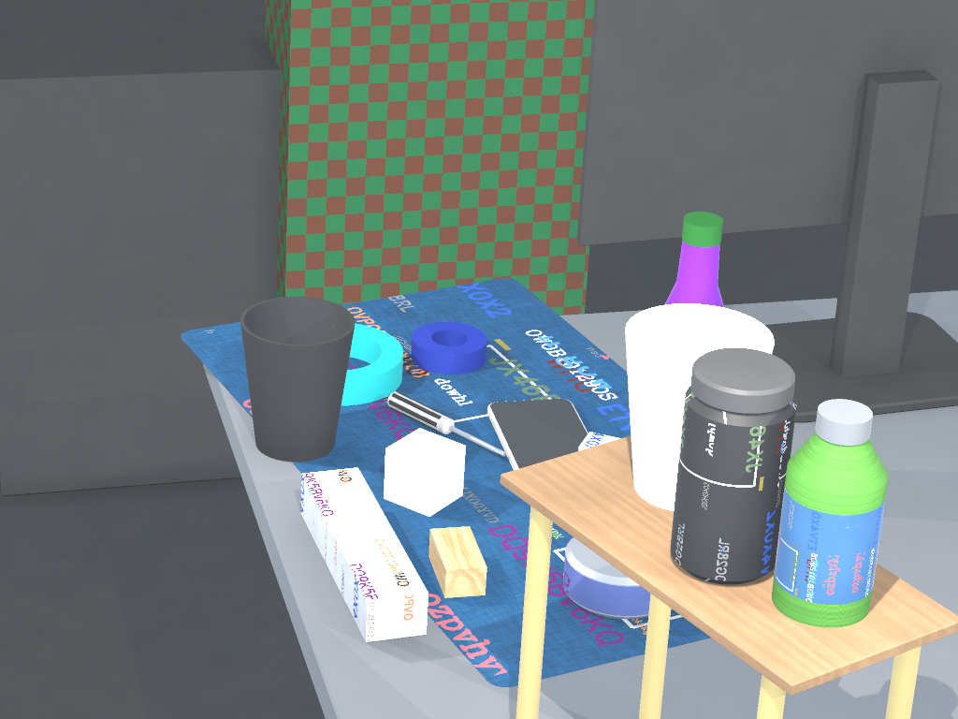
Comparing how far the spot at (x=849, y=311) and the box seen at (x=364, y=555) are from the camera, the farther is the spot at (x=849, y=311).
Comparing how far the block seen at (x=457, y=562) and the spot at (x=523, y=713) are from the camera, the farther is the block seen at (x=457, y=562).
Comparing how far the spot at (x=806, y=694) and the spot at (x=907, y=54) are from the camera, the farther is the spot at (x=907, y=54).
